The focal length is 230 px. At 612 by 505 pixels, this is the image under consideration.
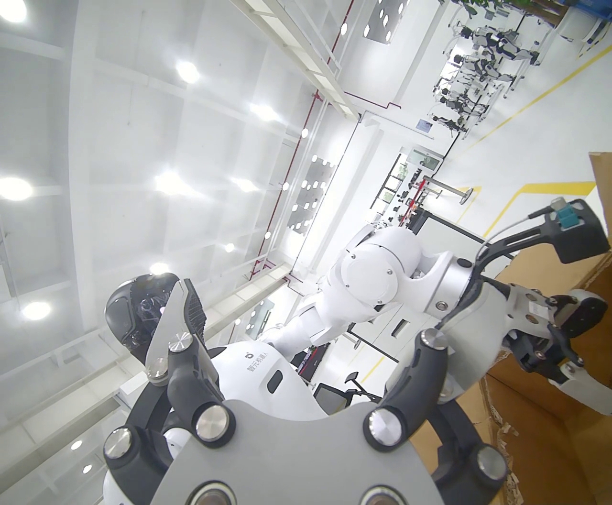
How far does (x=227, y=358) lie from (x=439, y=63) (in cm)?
583.0

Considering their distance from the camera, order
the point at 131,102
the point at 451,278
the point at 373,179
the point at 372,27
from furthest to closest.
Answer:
the point at 373,179
the point at 372,27
the point at 131,102
the point at 451,278

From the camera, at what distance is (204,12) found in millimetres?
2500

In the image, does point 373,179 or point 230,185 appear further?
point 373,179

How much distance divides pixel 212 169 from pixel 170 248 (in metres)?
1.38

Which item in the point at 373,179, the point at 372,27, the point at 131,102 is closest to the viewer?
the point at 131,102

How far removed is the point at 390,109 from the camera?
498.4cm

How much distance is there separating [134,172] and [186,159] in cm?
67.5

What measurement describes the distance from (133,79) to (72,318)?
2.93 metres

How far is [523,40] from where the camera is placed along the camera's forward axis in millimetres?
3488

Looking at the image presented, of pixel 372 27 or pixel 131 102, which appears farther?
pixel 372 27

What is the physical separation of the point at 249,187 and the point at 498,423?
450.6 centimetres

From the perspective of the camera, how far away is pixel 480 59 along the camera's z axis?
390.2 cm

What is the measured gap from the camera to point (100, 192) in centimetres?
243.2

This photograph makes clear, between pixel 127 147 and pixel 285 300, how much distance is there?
486.0 cm

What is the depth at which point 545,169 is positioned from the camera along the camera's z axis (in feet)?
7.36

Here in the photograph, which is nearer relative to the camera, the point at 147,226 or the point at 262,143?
the point at 147,226

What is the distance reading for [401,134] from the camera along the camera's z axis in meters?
5.08

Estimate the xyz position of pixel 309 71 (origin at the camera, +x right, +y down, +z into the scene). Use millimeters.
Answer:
(-127, -2993, 4180)

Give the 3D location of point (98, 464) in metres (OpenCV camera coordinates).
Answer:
(-3.574, 3.717, 3.160)

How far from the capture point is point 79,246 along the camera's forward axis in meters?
2.45

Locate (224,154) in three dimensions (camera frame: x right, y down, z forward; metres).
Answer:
(-1.429, -1.294, 3.612)

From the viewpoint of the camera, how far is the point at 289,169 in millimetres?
5197
